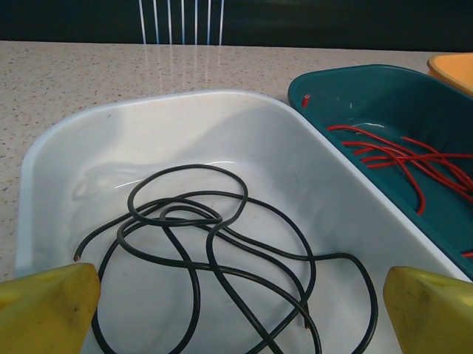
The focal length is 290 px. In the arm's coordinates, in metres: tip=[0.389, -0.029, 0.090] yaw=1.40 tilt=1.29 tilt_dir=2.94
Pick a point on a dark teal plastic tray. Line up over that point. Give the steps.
Dark teal plastic tray: pixel (395, 102)
Going straight down, the gripper lands at: (222, 352)
Error right in the picture ≈ 0.159 m
Error up in the picture ≈ 0.219 m
Picture right, in the arm's axes = (cos(yaw), sin(yaw)) = (cos(1.40), sin(1.40)) = (0.170, 0.985)
Picture up, in the arm's axes = (-sin(yaw), cos(yaw)) = (-0.985, 0.170)
Move = error right × picture right + error up × picture up = 0.159 × (0.170, 0.985) + 0.219 × (-0.985, 0.170) = (-0.189, 0.194) m
New position = tip + move = (0.389, -0.029) + (-0.189, 0.194) = (0.200, 0.165) m
Distance to move = √((-0.189)² + 0.194²) = 0.271 m
Lined up already (within 0.02 m)? 0.271 ≥ 0.02, so no
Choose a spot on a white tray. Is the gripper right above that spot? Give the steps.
White tray: pixel (81, 169)
Going straight down, the gripper lands at: (222, 352)
Error right in the picture ≈ -0.096 m
Error up in the picture ≈ 0.086 m
Picture right, in the arm's axes = (cos(yaw), sin(yaw)) = (cos(1.40), sin(1.40)) = (0.170, 0.985)
Picture up, in the arm's axes = (-sin(yaw), cos(yaw)) = (-0.985, 0.170)
Move = error right × picture right + error up × picture up = -0.096 × (0.170, 0.985) + 0.086 × (-0.985, 0.170) = (-0.101, -0.080) m
New position = tip + move = (0.389, -0.029) + (-0.101, -0.080) = (0.288, -0.109) m
Distance to move = √((-0.101)² + (-0.080)²) = 0.129 m
Lined up (within 0.02 m)? 0.129 ≥ 0.02, so no
